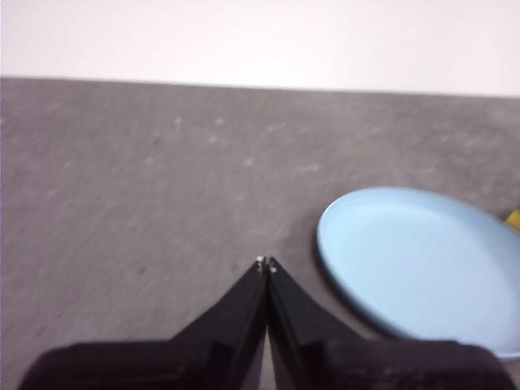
[request] Is the plate @ (423,268) left or right of the robot hand? Answer in a sentence.
[reply] Pretty sure it's right.
[request] Please estimate how far the plate @ (423,268) lies ahead of the gripper tips along its pointing axis. Tell me briefly.
[reply] 17.2 cm more.
